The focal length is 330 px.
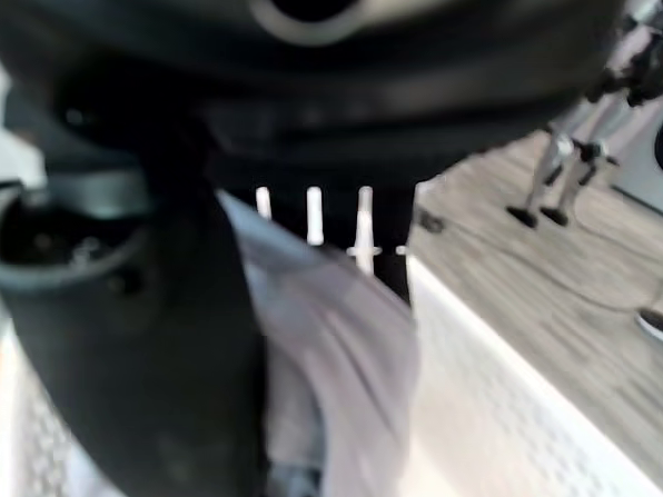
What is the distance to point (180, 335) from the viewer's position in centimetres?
6.8

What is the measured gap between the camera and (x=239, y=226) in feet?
0.293

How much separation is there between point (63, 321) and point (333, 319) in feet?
0.181

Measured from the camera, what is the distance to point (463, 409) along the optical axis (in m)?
0.234

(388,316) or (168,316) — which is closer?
(168,316)

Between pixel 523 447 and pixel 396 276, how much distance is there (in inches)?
6.97

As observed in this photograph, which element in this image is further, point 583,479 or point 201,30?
point 583,479

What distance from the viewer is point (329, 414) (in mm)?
85

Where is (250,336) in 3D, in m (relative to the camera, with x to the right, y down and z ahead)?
(-0.018, 0.020, 0.075)

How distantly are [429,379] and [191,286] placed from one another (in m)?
0.234

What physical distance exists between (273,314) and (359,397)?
0.108 feet

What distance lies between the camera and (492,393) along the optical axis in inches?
8.58

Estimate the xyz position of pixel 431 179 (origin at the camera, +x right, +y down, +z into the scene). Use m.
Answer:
(0.023, -0.016, 0.079)

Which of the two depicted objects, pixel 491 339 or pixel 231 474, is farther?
pixel 491 339

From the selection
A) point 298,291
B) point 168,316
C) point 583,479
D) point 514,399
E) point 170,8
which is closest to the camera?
point 170,8

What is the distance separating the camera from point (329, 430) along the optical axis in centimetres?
8.5

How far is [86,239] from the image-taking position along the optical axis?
0.204ft

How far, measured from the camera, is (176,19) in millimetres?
45

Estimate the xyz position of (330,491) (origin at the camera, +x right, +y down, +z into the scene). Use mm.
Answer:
(0, 65, 88)

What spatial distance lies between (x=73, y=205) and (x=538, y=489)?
0.263m

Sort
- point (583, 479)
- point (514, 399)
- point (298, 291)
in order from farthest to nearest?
point (514, 399) > point (583, 479) > point (298, 291)

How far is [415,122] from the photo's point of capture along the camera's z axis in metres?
0.061

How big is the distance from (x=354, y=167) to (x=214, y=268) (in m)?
0.036
